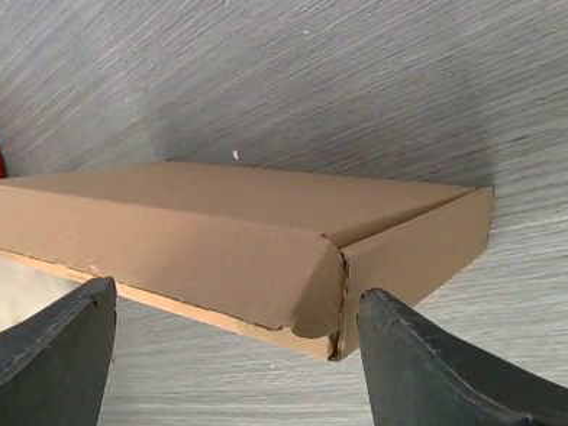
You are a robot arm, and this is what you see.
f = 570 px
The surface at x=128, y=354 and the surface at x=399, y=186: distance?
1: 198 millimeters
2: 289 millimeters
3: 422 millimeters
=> 2: 289 millimeters
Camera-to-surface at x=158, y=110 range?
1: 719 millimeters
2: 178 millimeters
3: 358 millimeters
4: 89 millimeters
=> 3: 358 millimeters
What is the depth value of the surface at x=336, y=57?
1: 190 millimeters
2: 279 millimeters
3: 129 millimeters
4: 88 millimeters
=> 2: 279 millimeters
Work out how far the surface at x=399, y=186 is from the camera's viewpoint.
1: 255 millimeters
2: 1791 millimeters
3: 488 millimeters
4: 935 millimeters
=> 1: 255 millimeters
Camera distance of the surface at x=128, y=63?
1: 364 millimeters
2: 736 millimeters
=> 1: 364 millimeters
